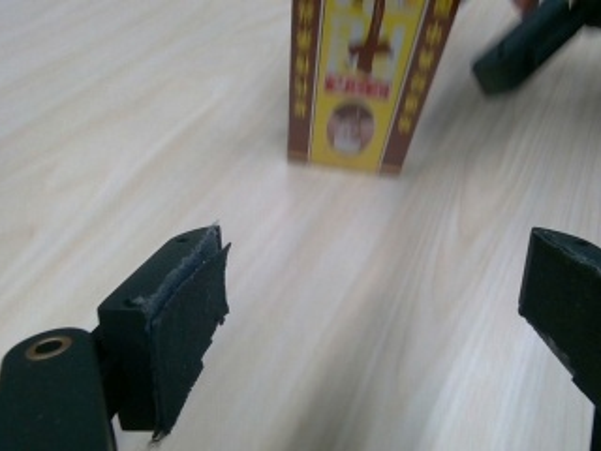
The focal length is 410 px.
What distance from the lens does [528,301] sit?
0.089 m

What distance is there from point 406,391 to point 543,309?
0.270ft

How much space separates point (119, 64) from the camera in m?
0.252

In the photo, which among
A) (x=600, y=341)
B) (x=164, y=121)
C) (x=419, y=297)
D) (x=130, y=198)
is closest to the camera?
(x=600, y=341)

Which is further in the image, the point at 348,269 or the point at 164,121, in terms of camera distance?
the point at 164,121

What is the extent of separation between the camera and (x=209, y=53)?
0.865 ft

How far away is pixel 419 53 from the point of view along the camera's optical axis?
0.525 ft

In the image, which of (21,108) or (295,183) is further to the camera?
(21,108)

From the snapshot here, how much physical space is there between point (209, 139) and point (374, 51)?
0.100 meters

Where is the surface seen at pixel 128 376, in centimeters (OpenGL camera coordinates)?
(-2.7, -2.4, -6.7)

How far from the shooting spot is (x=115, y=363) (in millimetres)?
66

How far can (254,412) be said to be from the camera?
147 millimetres

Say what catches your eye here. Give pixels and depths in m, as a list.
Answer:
- box (361, 85): 0.175 m

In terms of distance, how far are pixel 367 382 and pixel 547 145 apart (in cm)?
18.0

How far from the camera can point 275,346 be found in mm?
160

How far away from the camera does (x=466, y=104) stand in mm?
248

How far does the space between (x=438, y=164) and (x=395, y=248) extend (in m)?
0.063

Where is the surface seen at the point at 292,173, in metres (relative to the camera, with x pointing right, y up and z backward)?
(-0.004, 0.026, -0.210)
